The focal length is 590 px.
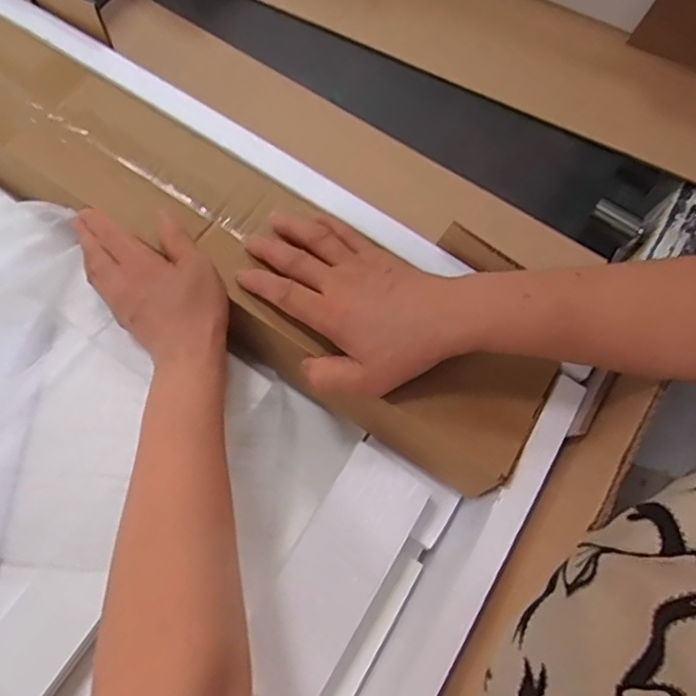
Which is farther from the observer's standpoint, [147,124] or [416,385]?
[147,124]

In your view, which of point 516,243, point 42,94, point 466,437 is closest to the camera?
point 466,437

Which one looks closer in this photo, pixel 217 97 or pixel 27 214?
pixel 27 214

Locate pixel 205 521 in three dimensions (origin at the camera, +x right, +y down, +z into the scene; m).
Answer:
(-0.075, 0.089, 0.308)

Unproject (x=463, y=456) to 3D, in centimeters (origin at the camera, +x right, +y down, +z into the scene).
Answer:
(7.3, 6.9, 39.3)

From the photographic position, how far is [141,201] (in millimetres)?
419

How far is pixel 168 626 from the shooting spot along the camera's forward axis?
26.7cm

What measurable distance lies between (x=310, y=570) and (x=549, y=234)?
39.6cm

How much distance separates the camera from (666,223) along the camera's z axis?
0.635m

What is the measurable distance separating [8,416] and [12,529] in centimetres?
8.0

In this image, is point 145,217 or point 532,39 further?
point 532,39

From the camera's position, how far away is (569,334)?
0.352m

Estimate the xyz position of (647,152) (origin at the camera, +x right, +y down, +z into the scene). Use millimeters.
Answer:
(355, -234, 717)

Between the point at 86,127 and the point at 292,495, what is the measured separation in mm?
325

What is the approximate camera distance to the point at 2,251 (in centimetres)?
42.1

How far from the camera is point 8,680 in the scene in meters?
0.364

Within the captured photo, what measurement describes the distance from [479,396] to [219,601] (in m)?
0.210

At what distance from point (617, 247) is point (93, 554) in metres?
0.577

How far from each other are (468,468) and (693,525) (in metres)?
0.147

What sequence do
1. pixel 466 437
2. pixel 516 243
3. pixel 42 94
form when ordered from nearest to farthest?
pixel 466 437, pixel 42 94, pixel 516 243

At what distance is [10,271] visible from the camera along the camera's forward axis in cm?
42.0

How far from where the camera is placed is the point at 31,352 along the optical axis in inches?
16.28

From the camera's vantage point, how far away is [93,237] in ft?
1.310
